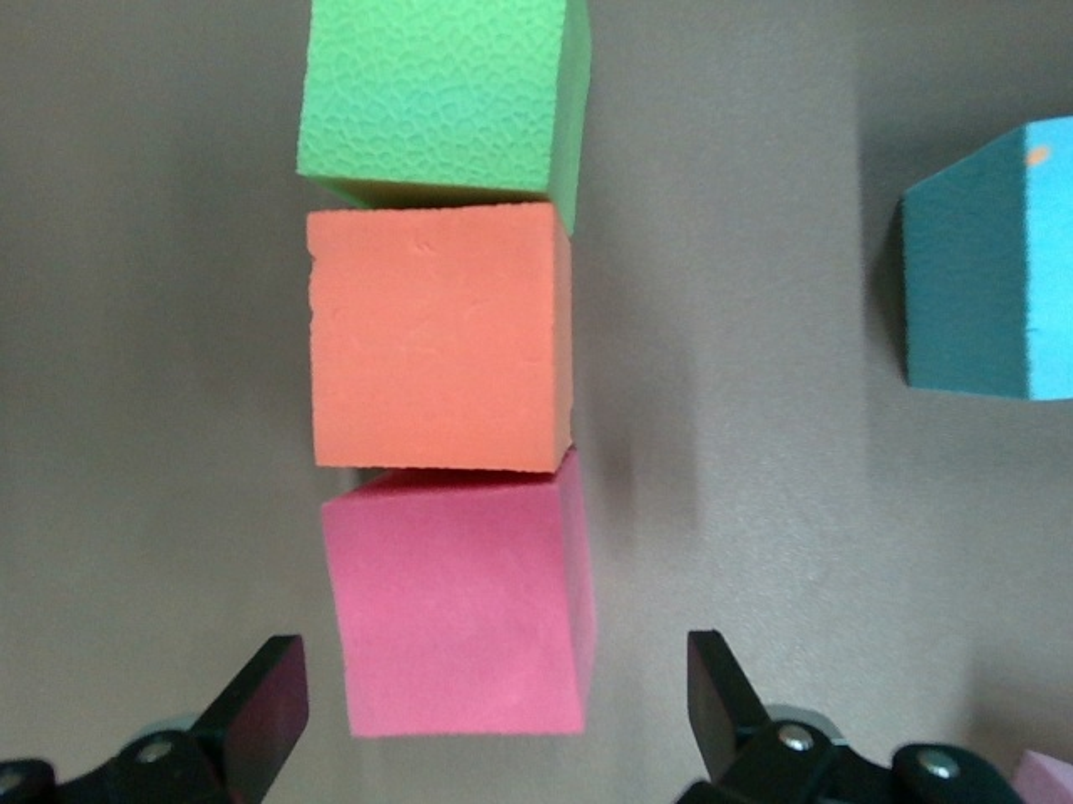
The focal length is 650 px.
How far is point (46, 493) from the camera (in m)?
0.227
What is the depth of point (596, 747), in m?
0.212
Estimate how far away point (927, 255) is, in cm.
17.8
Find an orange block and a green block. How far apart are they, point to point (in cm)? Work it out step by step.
Orange block: at (436, 335), depth ≈ 15.0 cm
Green block: at (438, 92), depth ≈ 14.7 cm
Gap in the image plane ≈ 5.5 cm
Depth gap = 15.0 - 14.7 = 0.3 cm
Distance = √(gap in the image plane² + depth gap²) = √(5.5² + 0.3²) = 5.5 cm
